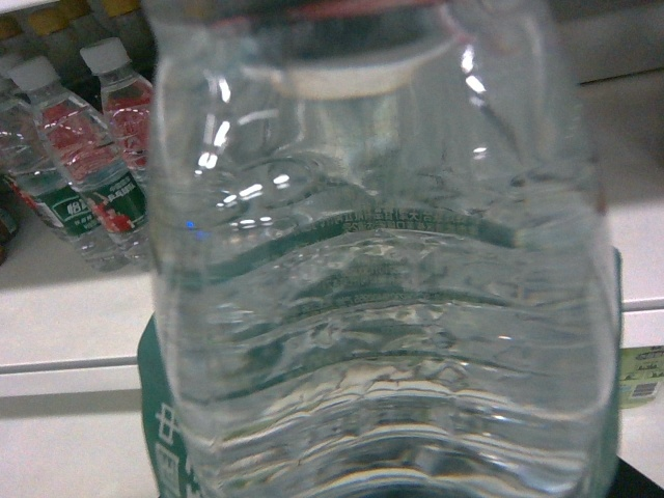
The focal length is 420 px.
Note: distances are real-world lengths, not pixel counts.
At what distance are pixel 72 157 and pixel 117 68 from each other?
0.306 ft

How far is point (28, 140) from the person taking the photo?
0.383 m

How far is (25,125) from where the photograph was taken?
0.381 m

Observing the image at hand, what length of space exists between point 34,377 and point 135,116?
0.289m

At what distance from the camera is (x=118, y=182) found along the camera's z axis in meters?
0.379

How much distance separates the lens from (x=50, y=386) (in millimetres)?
415

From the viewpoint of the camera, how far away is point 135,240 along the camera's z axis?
1.422 ft

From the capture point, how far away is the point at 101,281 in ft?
1.663

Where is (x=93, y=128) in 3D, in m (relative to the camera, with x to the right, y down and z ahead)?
(-0.223, -0.120, 0.371)

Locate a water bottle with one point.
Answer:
[374, 270]

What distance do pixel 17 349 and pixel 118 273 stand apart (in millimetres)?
130

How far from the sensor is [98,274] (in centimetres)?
51.9

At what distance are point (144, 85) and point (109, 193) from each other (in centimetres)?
10.5

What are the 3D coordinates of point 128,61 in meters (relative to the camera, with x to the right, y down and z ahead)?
(-0.182, -0.170, 0.352)

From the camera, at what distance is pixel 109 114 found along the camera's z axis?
37.0cm
